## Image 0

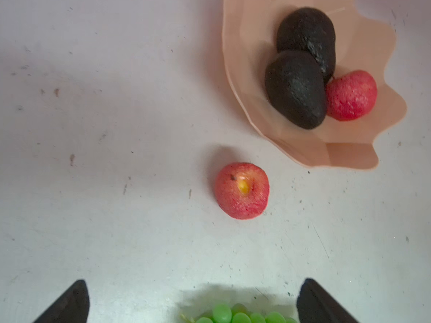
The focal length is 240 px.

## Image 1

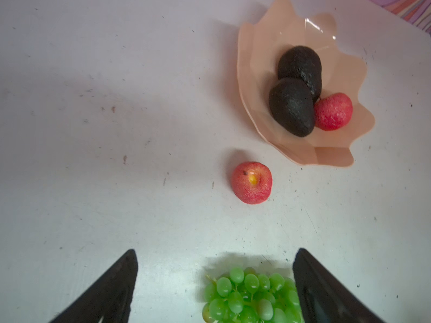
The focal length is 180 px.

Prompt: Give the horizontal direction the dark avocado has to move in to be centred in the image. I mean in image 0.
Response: Left

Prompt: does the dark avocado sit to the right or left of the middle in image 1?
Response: Right

